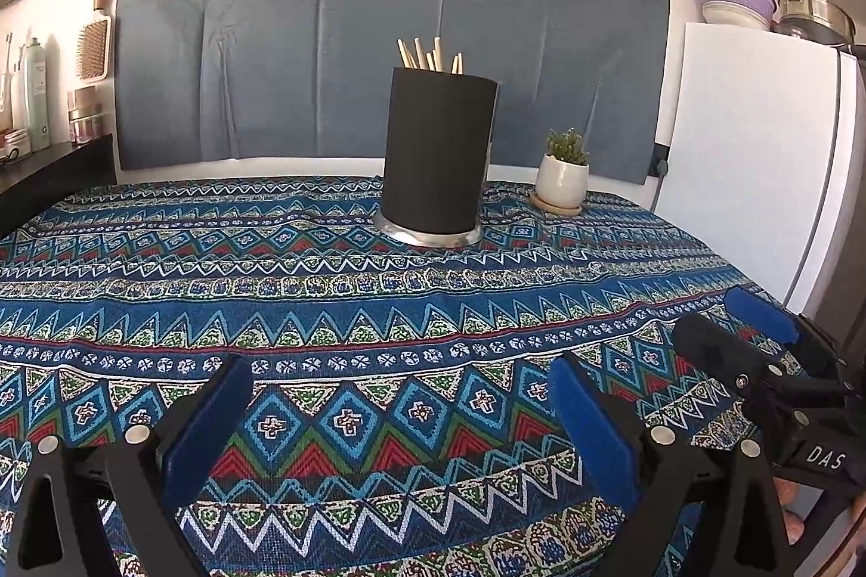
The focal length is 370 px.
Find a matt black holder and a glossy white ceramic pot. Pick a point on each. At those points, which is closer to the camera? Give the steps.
Matt black holder: pixel (436, 158), depth ≈ 32.5 cm
Glossy white ceramic pot: pixel (562, 179), depth ≈ 47.5 cm
Comparison: 32.5 < 47.5
Closer to the camera: matt black holder
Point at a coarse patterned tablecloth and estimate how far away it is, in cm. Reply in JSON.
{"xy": [340, 295], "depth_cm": 26.3}
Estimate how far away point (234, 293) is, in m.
0.246
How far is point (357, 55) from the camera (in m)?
0.541
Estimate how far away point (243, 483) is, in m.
0.124
